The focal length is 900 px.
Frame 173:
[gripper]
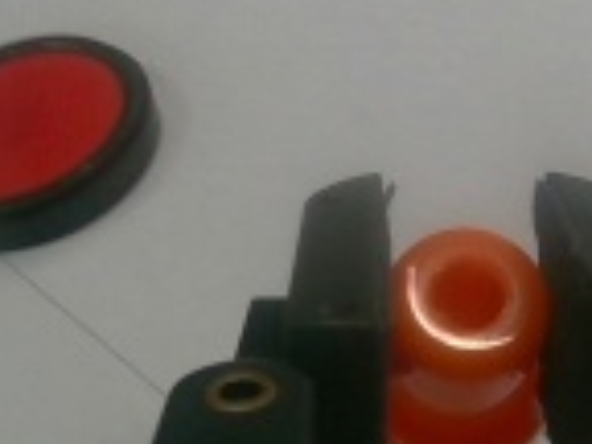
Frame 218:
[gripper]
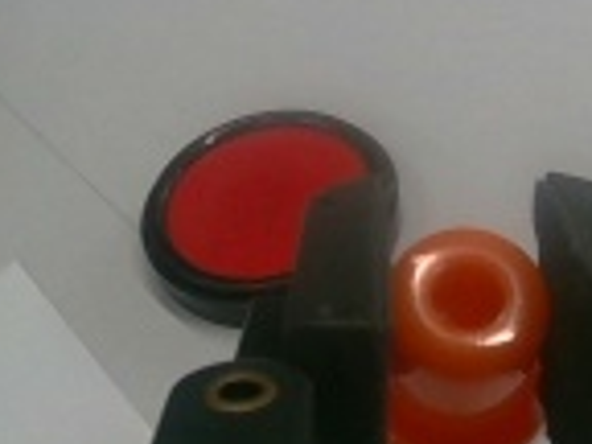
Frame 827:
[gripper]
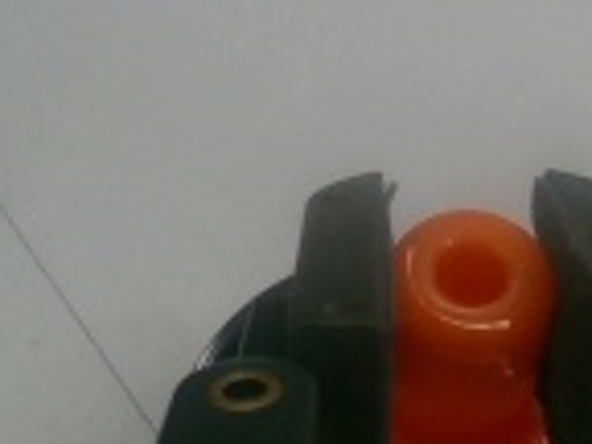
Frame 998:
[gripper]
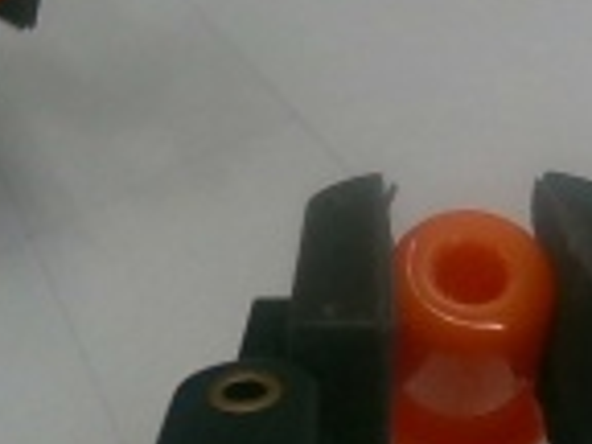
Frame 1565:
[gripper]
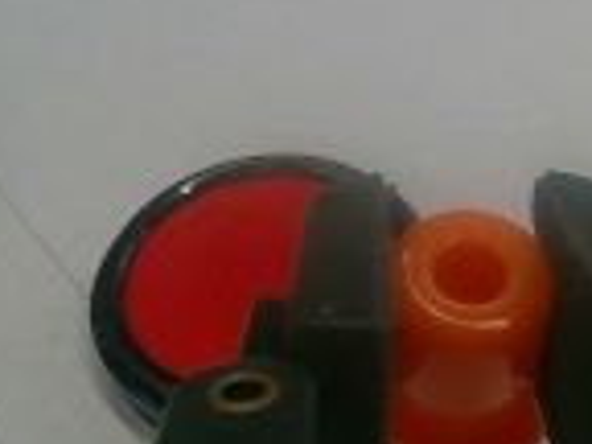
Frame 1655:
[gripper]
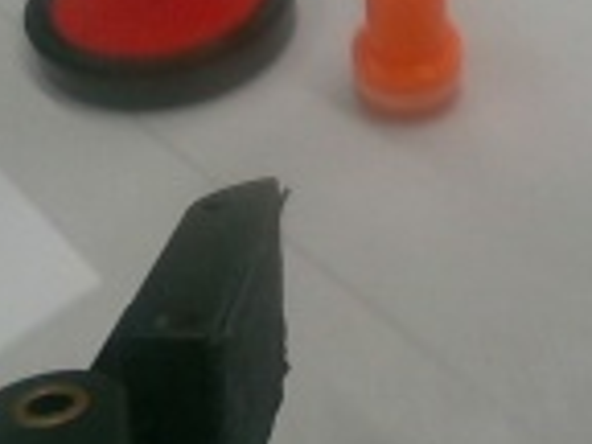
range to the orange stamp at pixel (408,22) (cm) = 20
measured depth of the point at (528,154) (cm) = 20
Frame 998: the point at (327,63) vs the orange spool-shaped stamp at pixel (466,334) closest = orange spool-shaped stamp at pixel (466,334)
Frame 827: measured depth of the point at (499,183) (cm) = 18
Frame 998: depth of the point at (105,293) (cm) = 26
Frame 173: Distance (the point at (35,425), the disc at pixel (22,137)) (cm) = 8
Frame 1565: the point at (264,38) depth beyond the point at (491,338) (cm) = 18
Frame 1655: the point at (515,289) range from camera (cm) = 18
